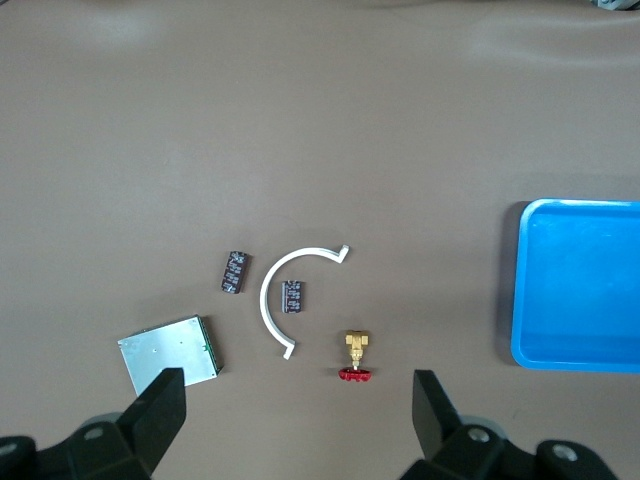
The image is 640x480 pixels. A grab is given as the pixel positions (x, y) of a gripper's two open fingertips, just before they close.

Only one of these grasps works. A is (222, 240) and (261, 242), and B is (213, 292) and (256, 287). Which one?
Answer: B

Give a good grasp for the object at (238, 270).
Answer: [[222, 267], [251, 274]]

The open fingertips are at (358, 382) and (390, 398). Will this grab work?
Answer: No

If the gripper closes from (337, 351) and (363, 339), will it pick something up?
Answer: No

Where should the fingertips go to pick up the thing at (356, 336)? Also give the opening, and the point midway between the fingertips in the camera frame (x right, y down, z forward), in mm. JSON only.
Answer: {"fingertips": [[342, 352], [367, 352]], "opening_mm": 40, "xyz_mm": [50, 172, 617]}

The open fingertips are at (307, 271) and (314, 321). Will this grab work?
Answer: No

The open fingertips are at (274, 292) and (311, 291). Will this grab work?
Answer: Yes

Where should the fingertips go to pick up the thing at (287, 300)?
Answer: [[277, 294], [307, 294]]

